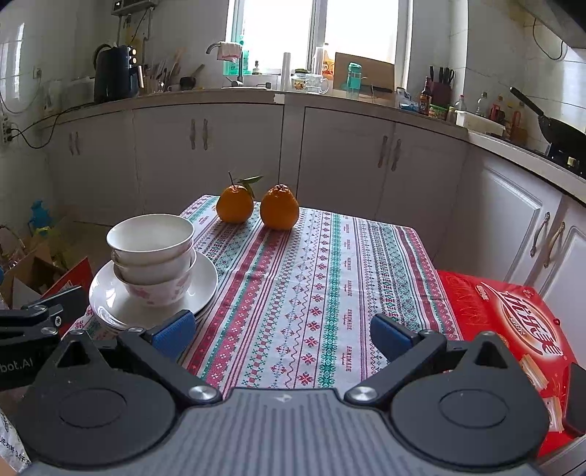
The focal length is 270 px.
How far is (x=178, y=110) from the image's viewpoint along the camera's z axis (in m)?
1.045

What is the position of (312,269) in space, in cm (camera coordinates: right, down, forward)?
(4.9, 3.0, 46.4)

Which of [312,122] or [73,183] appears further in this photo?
[73,183]

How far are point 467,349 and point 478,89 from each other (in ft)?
5.185

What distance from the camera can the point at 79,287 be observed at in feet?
0.419

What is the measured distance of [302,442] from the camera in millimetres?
40

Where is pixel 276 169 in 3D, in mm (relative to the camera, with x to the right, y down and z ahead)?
(-31, -360, 1163)

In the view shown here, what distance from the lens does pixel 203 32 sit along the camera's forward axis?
3.944ft

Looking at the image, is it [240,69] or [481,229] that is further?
[240,69]

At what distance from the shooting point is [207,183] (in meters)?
1.229

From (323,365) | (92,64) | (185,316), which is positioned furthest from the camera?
(92,64)

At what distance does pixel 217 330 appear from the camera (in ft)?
1.092

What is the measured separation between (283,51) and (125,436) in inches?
71.10

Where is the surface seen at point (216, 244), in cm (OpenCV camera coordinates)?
(-12.7, -1.4, 50.4)

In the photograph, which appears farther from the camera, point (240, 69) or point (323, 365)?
point (240, 69)

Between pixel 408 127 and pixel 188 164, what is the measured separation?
39.31 inches

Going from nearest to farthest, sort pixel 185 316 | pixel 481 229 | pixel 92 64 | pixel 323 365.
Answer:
pixel 185 316, pixel 323 365, pixel 481 229, pixel 92 64

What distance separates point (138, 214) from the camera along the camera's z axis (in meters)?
1.357

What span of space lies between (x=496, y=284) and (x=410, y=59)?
1.424 metres

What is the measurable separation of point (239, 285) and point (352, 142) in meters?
0.896

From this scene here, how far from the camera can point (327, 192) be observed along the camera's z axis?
3.904ft

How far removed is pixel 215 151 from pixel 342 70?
83.0 cm

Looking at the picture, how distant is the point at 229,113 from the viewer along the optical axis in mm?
1043
